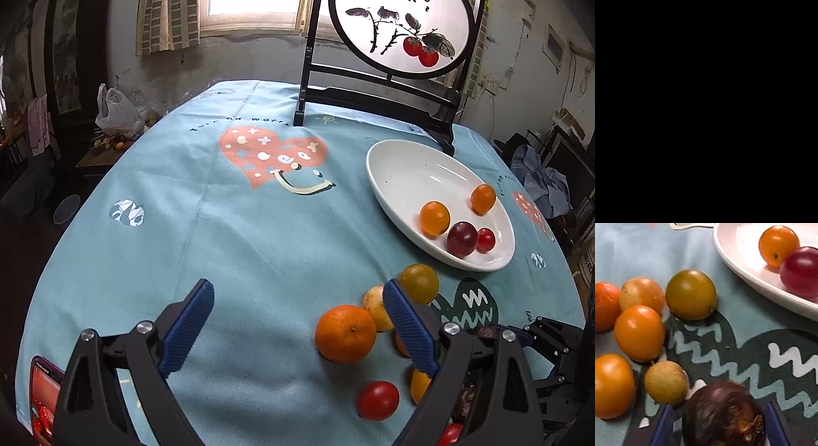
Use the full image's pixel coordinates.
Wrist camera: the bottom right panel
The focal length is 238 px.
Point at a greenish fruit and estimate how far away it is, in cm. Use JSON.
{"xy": [691, 294], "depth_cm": 16.5}
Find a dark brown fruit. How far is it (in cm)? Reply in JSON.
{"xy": [723, 426], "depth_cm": 10.3}
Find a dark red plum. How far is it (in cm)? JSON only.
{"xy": [806, 272], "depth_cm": 15.2}
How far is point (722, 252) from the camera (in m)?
0.17
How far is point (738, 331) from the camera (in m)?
0.17
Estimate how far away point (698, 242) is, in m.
0.25
